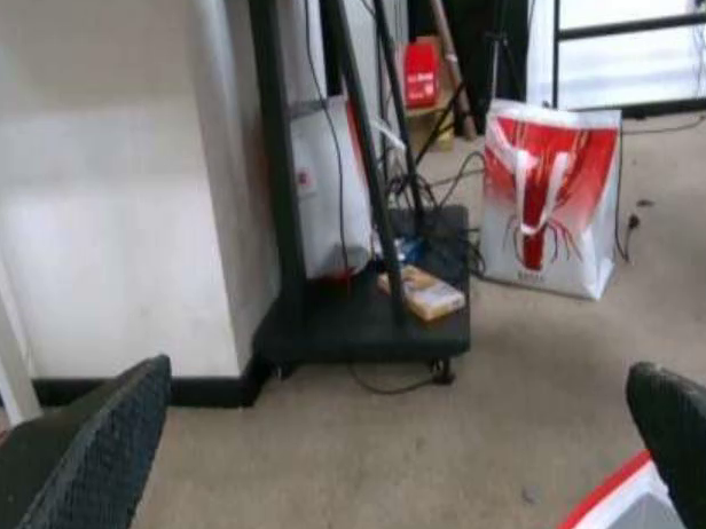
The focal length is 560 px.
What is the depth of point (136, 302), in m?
1.033
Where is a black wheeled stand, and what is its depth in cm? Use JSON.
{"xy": [322, 321], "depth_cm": 112.6}
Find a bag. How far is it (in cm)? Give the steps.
Location: (551, 160)
Endpoints: (484, 195), (617, 203)
Span in the image = sqrt((617 - 484)^2 + (203 - 195)^2) = 133 px
Physical span: about 28.8 cm
Distance from the camera = focal length * physical span / span in the image = 560 * 28.8 / 133 = 121.3 cm
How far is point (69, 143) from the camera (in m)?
0.945
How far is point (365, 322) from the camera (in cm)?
110.1
